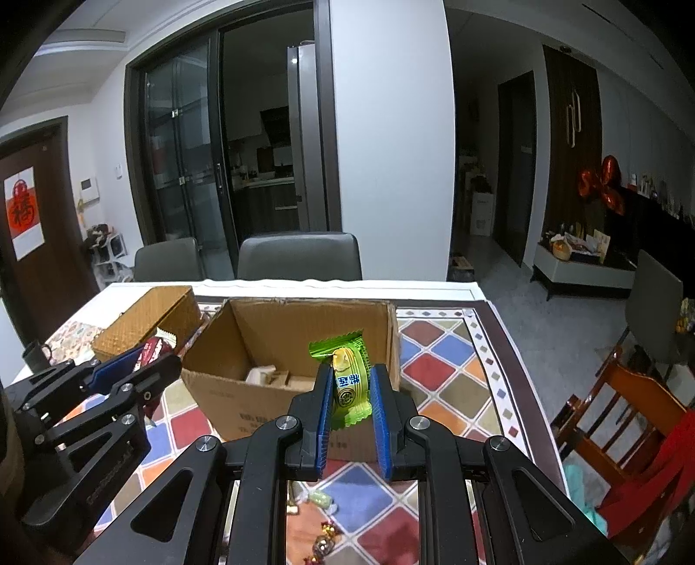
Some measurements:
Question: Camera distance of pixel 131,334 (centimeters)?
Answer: 38.3 centimeters or so.

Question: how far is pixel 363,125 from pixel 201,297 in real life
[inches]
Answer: They're about 41.9 inches apart.

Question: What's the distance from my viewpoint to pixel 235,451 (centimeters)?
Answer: 6.3 centimeters or so.

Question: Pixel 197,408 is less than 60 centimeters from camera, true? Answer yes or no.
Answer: Yes

